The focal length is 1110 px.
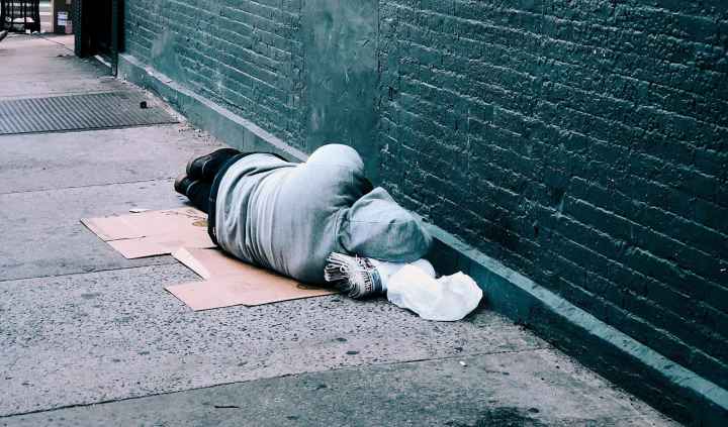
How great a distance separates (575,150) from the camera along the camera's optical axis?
15.6ft

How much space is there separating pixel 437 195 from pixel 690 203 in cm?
197

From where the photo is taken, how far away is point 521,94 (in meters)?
5.12

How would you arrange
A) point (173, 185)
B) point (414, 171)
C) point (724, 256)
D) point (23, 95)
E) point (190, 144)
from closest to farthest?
1. point (724, 256)
2. point (414, 171)
3. point (173, 185)
4. point (190, 144)
5. point (23, 95)

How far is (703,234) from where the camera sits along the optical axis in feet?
13.4

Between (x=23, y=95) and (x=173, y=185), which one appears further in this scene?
(x=23, y=95)

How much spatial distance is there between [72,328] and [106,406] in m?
0.90

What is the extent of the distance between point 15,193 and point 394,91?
112 inches

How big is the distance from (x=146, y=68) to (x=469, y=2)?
257 inches

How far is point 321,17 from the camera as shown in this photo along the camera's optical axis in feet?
23.7

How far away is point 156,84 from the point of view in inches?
429

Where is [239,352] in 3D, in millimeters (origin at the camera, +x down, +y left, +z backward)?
(607, 543, -4844)

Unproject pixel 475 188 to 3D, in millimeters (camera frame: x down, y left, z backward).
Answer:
(-126, -558, -5559)

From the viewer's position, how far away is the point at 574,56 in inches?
186

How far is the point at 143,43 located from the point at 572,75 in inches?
299

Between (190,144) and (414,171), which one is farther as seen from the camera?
(190,144)

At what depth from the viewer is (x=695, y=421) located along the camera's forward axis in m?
4.11

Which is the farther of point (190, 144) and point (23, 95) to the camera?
point (23, 95)

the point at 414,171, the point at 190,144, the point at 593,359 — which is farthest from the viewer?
the point at 190,144

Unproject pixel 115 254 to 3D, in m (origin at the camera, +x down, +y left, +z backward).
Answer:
(0.23, 1.39, -6.21)

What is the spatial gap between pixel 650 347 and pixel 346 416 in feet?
4.09

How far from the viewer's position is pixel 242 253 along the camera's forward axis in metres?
6.00

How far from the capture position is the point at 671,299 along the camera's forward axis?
14.0 feet
